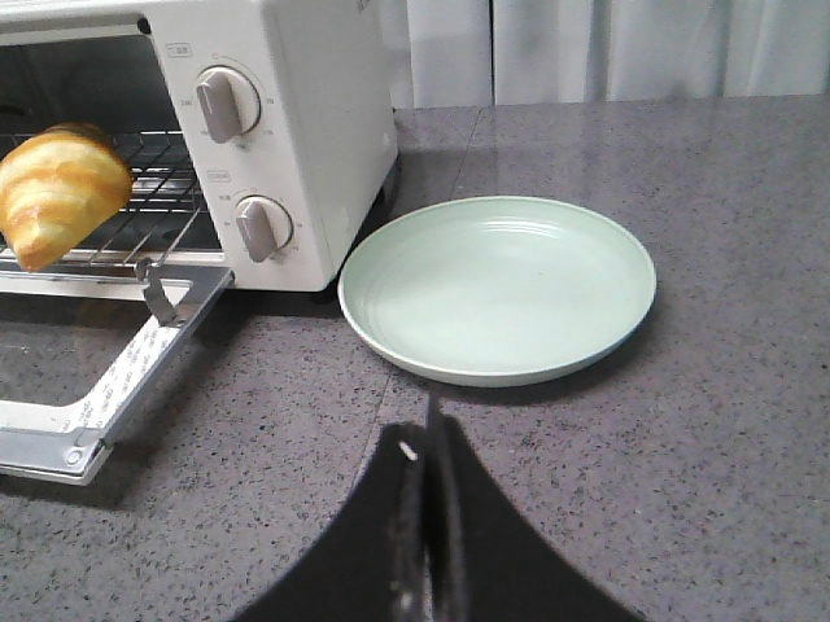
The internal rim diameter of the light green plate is 0.19 m.
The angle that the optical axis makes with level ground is 37°.
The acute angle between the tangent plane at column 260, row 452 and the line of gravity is 90°.
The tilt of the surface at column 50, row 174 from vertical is 57°.
